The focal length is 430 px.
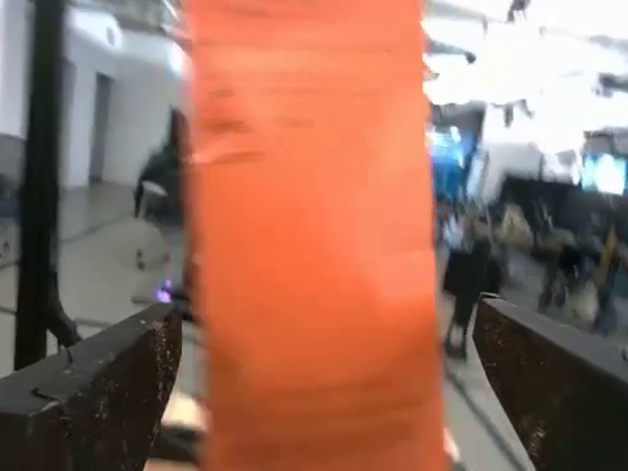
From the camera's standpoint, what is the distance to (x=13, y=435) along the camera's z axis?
4.8 centimetres

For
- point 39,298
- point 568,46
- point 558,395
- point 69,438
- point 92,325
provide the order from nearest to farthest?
point 69,438
point 558,395
point 39,298
point 92,325
point 568,46

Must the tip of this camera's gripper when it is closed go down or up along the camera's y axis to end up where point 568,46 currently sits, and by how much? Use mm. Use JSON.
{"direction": "up", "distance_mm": 1856}

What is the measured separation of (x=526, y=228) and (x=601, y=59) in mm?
1767

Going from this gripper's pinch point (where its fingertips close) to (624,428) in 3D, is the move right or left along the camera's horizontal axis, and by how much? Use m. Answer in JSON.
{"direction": "right", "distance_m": 0.042}

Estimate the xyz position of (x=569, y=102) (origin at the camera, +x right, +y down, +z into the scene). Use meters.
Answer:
(2.544, -1.325, 4.349)

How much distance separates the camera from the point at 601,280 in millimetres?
4238

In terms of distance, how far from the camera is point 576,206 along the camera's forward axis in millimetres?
4227

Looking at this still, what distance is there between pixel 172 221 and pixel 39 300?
3.554 meters

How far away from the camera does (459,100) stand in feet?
14.437

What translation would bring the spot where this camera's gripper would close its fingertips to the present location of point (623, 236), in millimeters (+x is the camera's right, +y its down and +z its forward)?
(2934, -12, 4062)

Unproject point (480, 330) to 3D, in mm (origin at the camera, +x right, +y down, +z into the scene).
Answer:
(40, 23, 104)

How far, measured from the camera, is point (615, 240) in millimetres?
4187

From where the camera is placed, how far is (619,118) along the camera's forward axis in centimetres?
433.3

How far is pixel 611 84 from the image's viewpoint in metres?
4.297

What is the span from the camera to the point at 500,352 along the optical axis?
0.095 m

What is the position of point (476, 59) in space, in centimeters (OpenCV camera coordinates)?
(161.5, -175.4, 430.4)

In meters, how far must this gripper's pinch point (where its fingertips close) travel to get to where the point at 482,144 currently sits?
4.794

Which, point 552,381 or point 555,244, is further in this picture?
point 555,244

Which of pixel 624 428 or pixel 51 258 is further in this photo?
pixel 51 258

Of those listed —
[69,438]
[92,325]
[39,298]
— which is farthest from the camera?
[92,325]

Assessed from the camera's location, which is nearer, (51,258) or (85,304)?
(51,258)

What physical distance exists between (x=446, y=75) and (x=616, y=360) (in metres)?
4.754

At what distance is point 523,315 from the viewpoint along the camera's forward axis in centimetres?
9.1

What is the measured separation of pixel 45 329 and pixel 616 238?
4871 millimetres

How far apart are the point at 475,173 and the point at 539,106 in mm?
897

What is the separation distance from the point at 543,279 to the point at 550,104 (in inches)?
69.31
